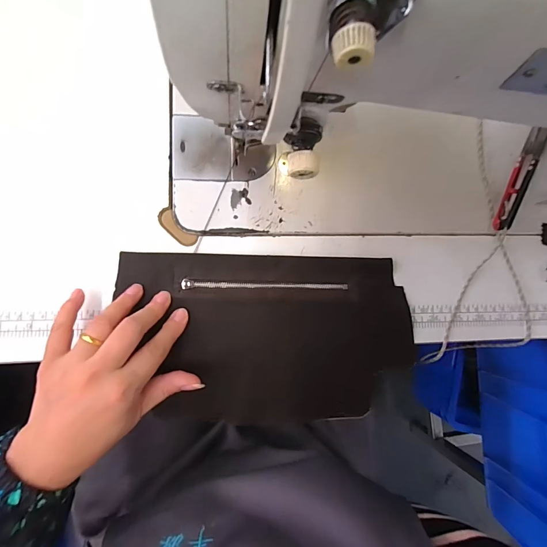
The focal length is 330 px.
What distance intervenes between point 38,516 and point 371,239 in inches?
14.16

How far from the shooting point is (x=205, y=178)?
32.5 cm

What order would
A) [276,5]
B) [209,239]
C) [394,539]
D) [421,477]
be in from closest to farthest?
[276,5]
[394,539]
[209,239]
[421,477]

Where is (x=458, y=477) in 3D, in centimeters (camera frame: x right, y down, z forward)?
(58.3, 64.1, 104.1)

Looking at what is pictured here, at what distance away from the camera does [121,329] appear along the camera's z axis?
0.26 m

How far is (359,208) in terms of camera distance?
1.137ft

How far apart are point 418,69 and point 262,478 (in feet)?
1.12

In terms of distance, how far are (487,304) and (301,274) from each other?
0.649ft

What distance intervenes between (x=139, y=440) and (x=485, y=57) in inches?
18.22

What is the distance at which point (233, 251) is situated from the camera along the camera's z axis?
1.050 feet

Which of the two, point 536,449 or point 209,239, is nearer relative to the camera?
point 209,239

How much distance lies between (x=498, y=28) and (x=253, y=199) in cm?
22.3

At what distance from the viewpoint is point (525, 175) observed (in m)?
0.30

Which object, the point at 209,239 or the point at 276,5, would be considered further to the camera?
the point at 209,239

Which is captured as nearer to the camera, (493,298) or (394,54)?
(394,54)

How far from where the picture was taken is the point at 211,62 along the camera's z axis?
0.16 metres

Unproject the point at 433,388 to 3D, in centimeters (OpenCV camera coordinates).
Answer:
(39.4, 28.4, 81.1)

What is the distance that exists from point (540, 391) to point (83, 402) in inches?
22.69

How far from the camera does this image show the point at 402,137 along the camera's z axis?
351 millimetres

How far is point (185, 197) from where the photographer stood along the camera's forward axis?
0.32 meters

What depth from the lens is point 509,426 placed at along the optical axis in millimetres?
532

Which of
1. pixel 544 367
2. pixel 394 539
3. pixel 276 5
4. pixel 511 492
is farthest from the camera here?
pixel 511 492

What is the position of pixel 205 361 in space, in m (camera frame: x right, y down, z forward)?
(-0.065, 0.084, 0.314)
